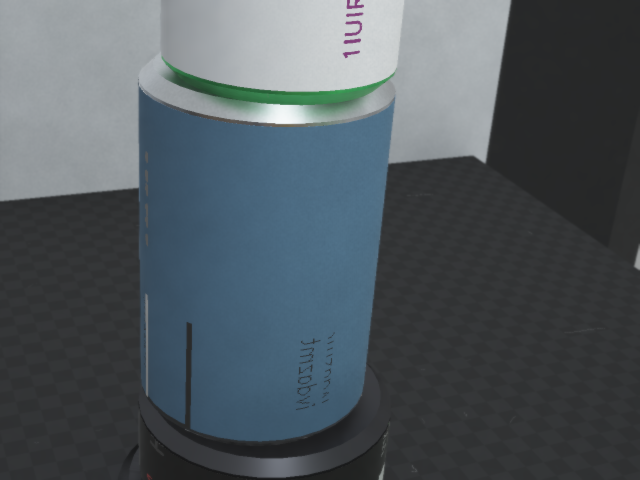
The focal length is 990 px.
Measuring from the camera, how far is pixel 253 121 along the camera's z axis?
10.00 inches

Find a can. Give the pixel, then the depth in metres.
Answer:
[257, 257], 0.271 metres

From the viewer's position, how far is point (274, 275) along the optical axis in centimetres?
27.4

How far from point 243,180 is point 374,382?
109 mm

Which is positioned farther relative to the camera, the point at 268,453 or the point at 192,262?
the point at 268,453

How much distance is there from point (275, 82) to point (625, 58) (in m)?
1.689

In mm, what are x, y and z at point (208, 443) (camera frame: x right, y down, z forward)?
(-34, 62, 304)

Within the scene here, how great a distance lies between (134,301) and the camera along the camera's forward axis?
51.5 centimetres

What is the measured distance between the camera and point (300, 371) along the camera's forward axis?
29.1cm

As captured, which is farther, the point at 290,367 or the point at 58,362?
the point at 58,362

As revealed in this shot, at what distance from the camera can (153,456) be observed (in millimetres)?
316

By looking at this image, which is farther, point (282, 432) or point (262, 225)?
point (282, 432)

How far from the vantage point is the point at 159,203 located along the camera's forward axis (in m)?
0.278

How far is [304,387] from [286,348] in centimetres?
1.6

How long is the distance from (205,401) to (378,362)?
7.71 inches

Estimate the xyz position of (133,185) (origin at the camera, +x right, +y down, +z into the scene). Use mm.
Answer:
(-121, -35, 644)

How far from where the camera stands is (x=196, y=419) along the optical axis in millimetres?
299

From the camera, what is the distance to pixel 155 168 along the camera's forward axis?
0.902 feet
